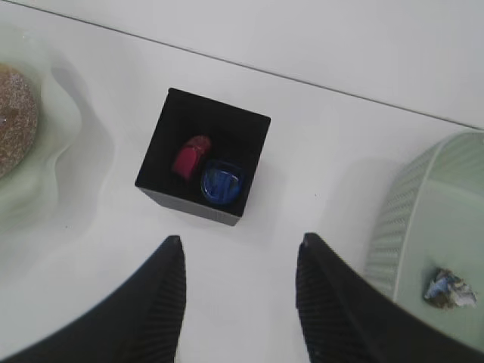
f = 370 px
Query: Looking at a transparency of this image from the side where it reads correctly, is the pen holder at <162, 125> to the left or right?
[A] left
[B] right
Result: A
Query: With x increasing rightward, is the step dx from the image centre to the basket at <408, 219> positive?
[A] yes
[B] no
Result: A
